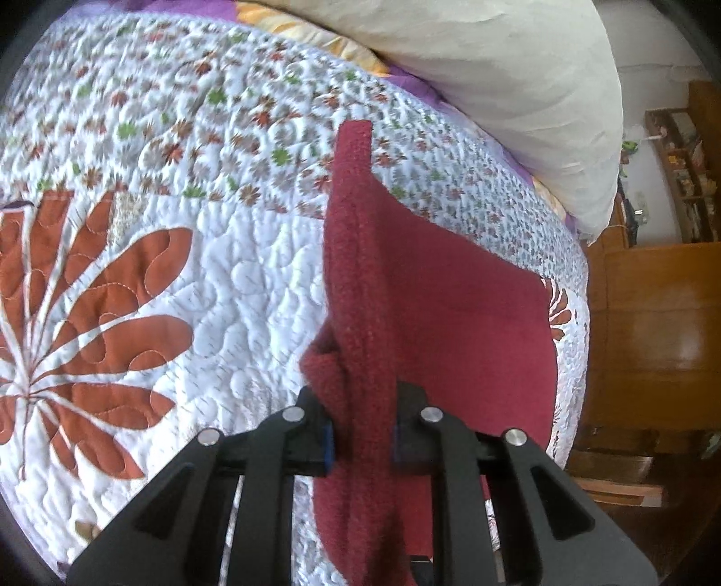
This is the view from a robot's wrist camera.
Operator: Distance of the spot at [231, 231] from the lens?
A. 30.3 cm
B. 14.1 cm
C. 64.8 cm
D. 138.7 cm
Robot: B
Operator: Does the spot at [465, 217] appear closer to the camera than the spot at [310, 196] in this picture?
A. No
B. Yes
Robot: A
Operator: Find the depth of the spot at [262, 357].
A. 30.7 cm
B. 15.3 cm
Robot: B
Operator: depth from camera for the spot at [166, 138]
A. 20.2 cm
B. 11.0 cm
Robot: B
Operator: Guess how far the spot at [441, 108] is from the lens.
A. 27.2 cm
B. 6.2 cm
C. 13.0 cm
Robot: A
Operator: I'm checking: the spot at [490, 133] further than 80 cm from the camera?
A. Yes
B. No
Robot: B
